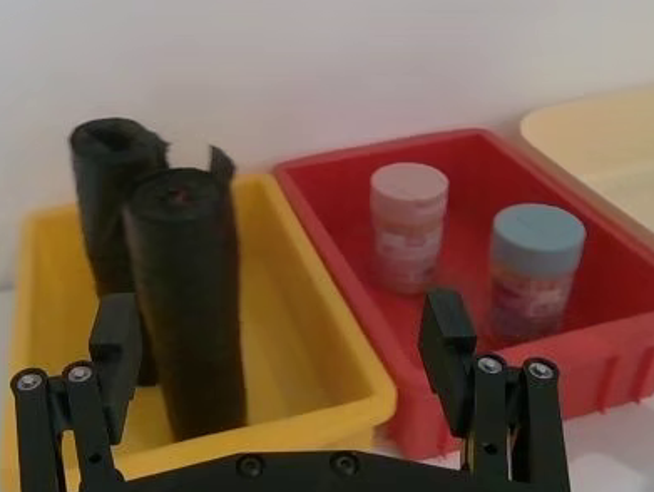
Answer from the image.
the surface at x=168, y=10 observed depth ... 16.0 inches
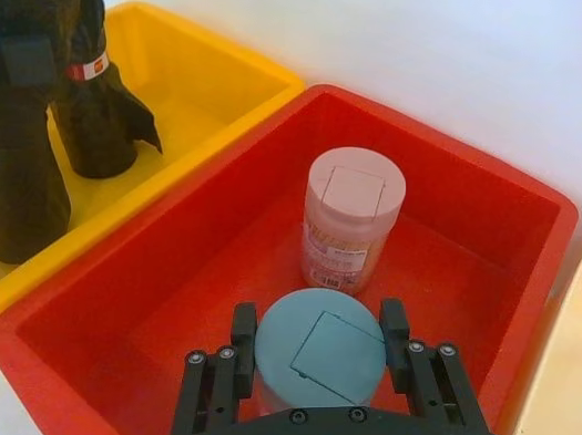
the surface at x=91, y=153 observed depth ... 11.7 inches
